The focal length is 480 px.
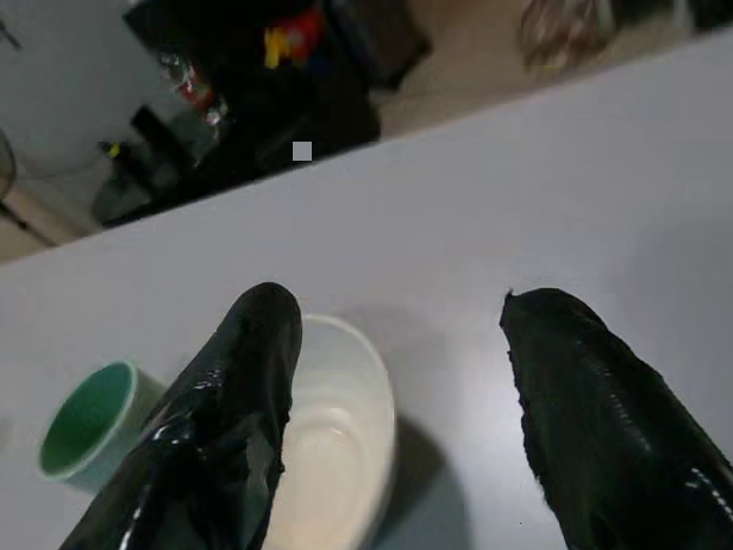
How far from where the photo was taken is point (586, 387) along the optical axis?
0.068m

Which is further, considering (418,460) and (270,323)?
(418,460)

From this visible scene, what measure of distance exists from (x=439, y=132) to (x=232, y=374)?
461 mm

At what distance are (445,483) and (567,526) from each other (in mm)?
185

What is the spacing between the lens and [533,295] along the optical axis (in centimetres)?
9.6

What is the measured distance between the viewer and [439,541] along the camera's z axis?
0.232 metres

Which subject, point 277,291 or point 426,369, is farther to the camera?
point 426,369

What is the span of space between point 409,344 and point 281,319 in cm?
23.5

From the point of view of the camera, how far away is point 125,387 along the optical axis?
13.50 inches

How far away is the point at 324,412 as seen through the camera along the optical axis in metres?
0.303

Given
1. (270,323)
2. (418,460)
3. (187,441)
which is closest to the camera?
(187,441)

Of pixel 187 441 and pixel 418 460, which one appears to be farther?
pixel 418 460

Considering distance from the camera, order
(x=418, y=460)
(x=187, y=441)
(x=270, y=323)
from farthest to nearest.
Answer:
(x=418, y=460), (x=270, y=323), (x=187, y=441)

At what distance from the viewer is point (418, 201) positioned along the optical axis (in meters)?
0.428

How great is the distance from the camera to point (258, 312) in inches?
3.35

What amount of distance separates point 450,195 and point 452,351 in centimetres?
16.4

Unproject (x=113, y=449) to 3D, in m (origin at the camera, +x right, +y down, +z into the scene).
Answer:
(-0.153, 0.106, 0.293)

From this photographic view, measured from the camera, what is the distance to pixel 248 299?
89 mm

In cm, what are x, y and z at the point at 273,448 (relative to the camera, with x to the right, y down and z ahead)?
(-1.4, 2.6, 7.3)

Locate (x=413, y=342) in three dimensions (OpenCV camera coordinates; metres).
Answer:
(0.031, 0.044, 0.317)

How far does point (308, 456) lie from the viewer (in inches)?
11.28

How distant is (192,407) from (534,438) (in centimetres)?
5.7

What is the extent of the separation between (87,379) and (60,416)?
29mm
